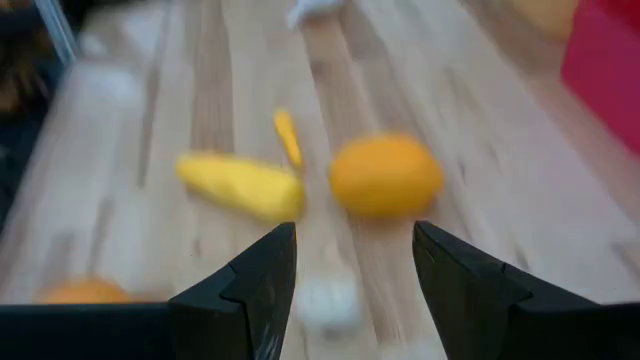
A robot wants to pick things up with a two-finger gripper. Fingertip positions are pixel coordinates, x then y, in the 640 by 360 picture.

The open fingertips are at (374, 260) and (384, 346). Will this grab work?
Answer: No

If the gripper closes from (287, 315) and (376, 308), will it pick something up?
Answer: Yes

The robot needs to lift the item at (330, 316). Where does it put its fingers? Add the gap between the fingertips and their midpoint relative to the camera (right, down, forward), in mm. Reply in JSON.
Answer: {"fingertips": [[322, 269], [332, 354]], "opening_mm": 52, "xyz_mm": [2, 80, 204]}

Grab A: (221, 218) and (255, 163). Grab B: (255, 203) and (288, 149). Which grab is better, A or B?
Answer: A

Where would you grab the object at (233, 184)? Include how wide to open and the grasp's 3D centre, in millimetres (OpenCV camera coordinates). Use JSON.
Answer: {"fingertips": [[204, 227], [266, 152]], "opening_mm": 80, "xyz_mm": [-72, 5, 268]}

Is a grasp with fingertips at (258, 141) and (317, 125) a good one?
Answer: Yes

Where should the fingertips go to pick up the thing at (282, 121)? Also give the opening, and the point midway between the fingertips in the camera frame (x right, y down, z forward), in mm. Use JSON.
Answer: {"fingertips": [[271, 147], [309, 133]], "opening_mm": 37, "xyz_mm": [-30, -37, 291]}

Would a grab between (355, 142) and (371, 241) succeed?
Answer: Yes

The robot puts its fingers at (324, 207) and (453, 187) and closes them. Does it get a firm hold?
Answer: Yes

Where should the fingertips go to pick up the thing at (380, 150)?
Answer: [[324, 181], [453, 192]]

